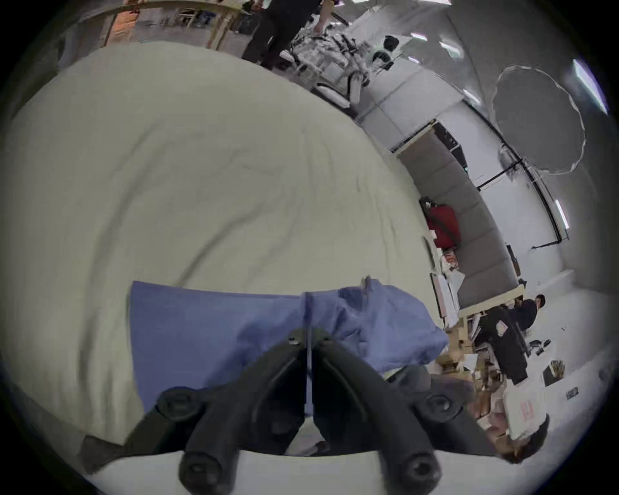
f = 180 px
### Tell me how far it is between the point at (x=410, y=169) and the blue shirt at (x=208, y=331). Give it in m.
1.340 m

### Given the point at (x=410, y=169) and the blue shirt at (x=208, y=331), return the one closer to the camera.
The blue shirt at (x=208, y=331)

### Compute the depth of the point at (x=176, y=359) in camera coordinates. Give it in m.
0.103 m

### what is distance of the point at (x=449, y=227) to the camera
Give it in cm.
73.8 cm

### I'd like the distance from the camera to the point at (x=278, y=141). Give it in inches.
12.6 in

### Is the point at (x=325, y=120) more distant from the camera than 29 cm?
Yep

